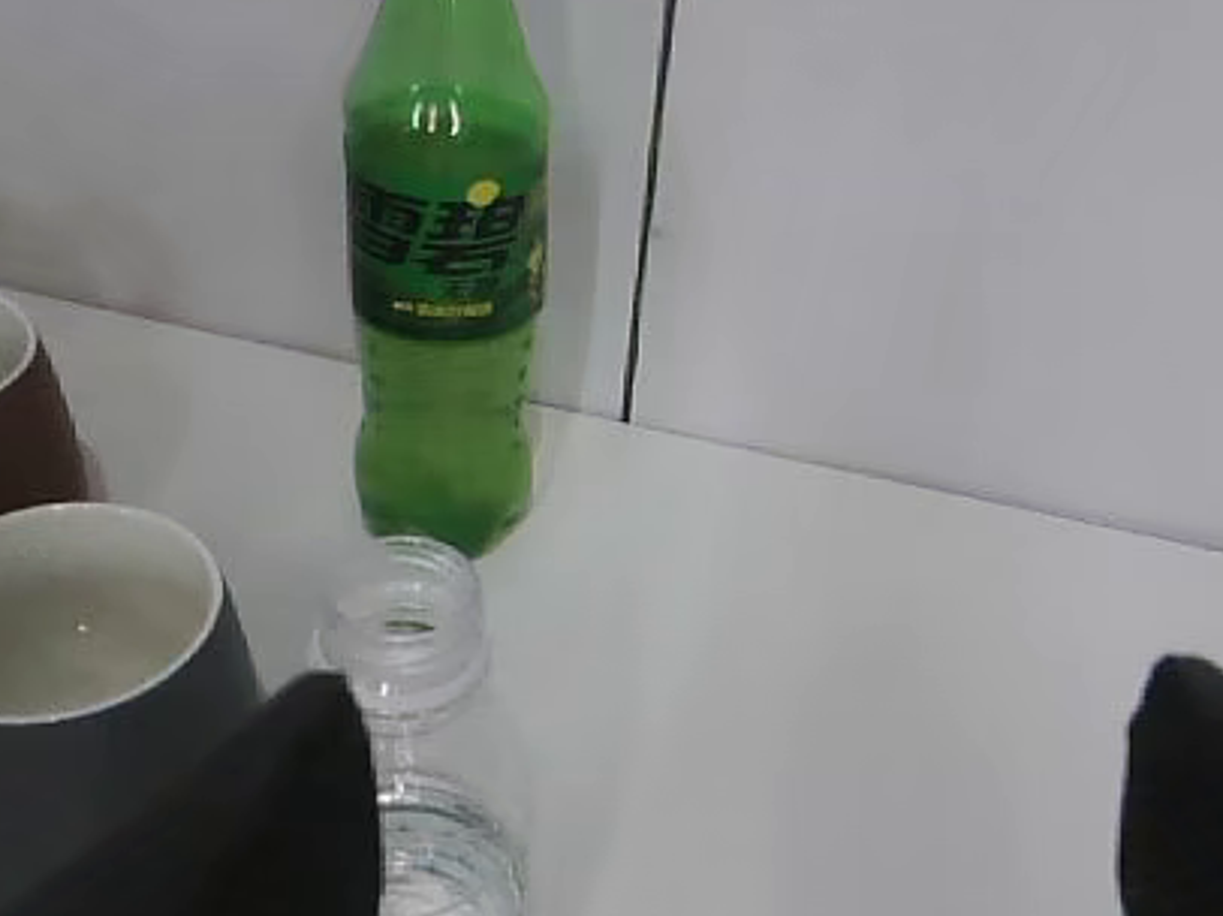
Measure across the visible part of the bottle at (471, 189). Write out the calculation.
Physical size ~ 5.8 cm
Edges: (350, 189), (543, 189)
Size in pixels = 543 - 350 = 193 px
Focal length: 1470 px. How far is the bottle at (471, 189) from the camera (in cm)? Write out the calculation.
Depth = focal length * physical size / size in pixels = 1470 * 5.8 / 193 = 44.2 cm
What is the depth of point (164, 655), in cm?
39.5
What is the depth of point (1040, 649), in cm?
53.1
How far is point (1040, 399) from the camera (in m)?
0.588
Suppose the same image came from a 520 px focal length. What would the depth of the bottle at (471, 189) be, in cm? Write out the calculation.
Depth = focal length * physical size / size in pixels = 520 * 5.8 / 193 = 15.6 cm
